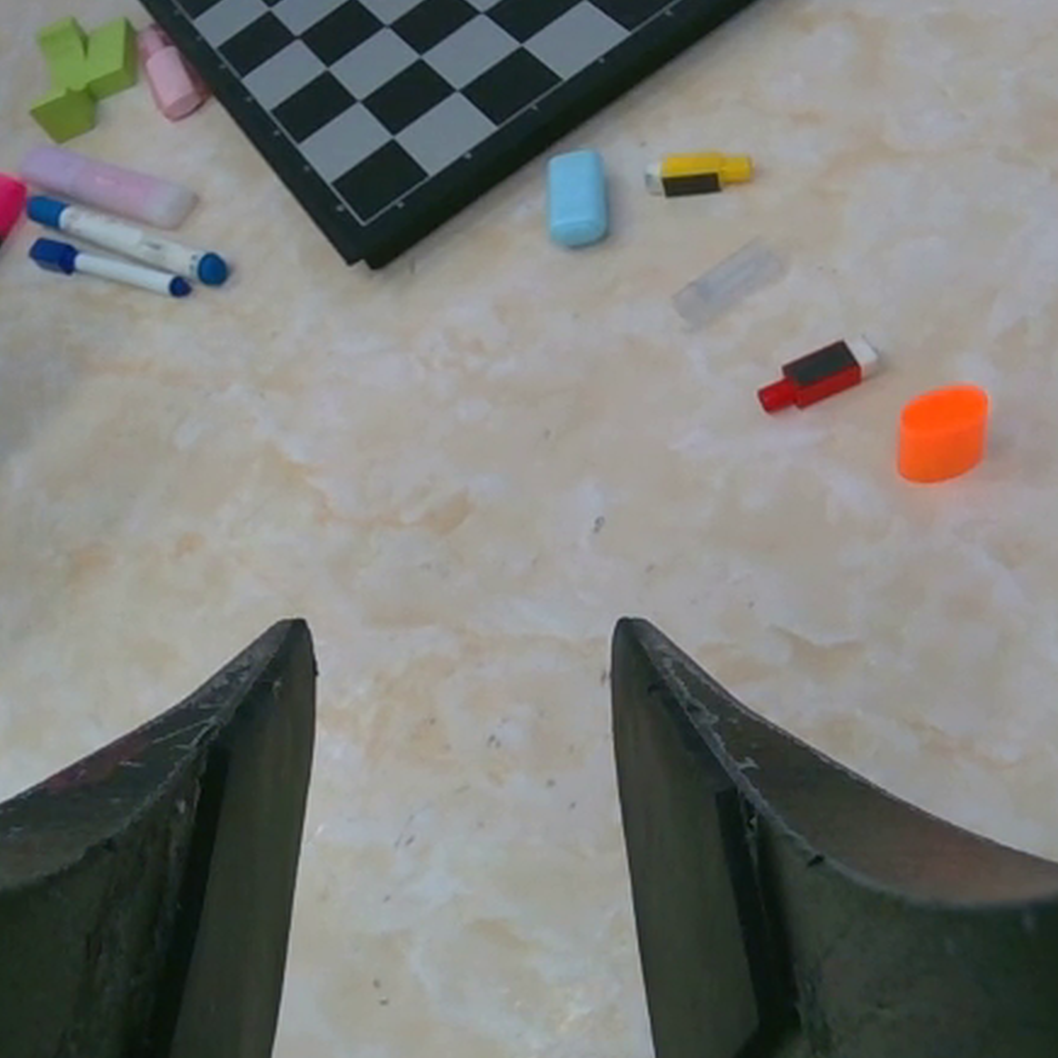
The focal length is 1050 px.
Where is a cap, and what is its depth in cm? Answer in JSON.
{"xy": [945, 413], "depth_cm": 31.6}
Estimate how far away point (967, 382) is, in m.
0.35
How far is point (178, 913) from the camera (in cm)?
7.8
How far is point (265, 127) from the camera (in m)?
0.50
